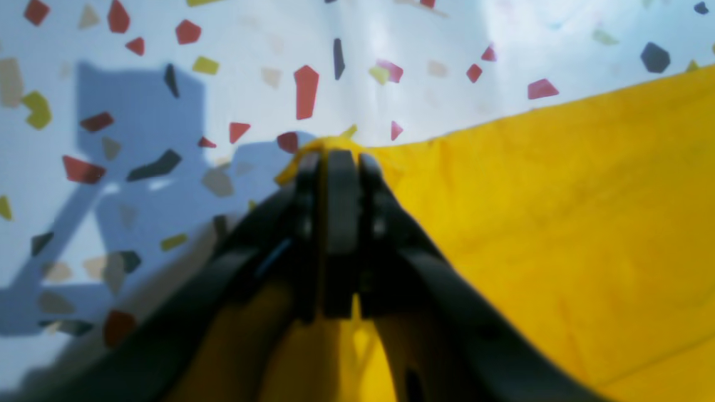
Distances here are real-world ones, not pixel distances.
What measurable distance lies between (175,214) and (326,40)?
0.287 feet

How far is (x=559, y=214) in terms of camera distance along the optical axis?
0.538 feet

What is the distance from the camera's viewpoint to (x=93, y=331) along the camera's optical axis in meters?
0.13

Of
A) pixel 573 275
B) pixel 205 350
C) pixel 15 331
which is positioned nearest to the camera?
pixel 205 350

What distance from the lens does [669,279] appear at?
17.1 centimetres

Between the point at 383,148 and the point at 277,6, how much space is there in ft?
0.22

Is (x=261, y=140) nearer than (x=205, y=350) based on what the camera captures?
No

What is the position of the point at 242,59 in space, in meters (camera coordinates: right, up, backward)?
(-0.044, 0.053, -0.145)

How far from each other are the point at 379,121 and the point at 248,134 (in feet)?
0.17

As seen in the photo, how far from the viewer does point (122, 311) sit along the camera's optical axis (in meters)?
0.13

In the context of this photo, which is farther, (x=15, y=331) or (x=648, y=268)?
(x=648, y=268)

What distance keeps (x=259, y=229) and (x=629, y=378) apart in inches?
6.79

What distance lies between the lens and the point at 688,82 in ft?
0.59

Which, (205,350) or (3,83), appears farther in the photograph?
(3,83)

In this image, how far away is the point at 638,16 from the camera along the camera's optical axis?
7.01 inches

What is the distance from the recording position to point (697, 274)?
0.17 m

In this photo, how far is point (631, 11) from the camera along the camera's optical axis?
0.582 feet

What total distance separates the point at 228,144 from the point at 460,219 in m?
0.09

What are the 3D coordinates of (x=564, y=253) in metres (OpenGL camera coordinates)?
(0.084, -0.022, -0.163)

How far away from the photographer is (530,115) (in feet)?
0.54

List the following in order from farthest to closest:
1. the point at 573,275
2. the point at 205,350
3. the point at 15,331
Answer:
the point at 573,275 → the point at 15,331 → the point at 205,350

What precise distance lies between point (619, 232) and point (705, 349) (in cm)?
6.7

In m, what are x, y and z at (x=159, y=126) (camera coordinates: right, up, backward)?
(-0.073, 0.027, -0.138)
